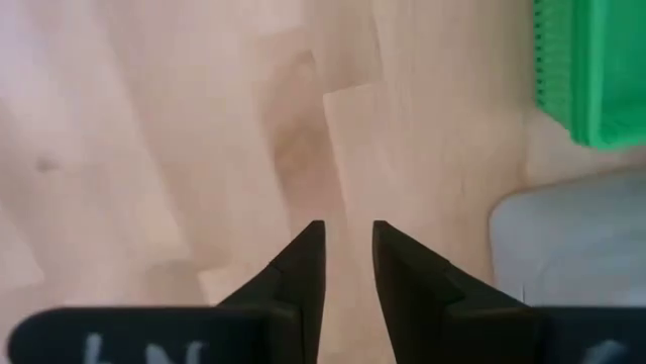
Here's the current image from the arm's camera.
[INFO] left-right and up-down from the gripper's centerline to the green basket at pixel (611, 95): 18 cm to the right and 3 cm up.
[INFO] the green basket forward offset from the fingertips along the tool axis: 13 cm.
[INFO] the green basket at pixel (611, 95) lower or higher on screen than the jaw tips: Higher.
